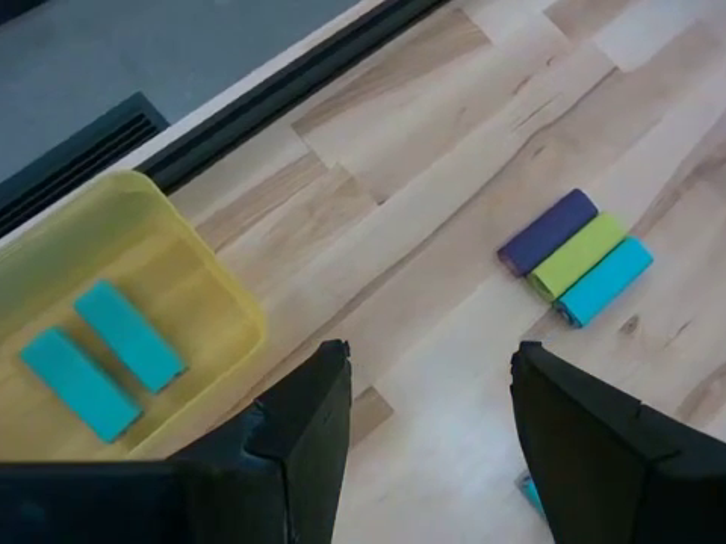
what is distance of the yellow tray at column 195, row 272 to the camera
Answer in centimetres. approximately 32.7cm
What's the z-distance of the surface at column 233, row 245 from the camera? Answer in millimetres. approximately 333mm
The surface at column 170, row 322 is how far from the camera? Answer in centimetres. approximately 31.8cm
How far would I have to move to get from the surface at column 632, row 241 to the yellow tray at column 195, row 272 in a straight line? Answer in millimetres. approximately 301mm
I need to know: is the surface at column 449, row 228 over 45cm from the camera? nope
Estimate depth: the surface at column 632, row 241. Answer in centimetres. approximately 33.4cm
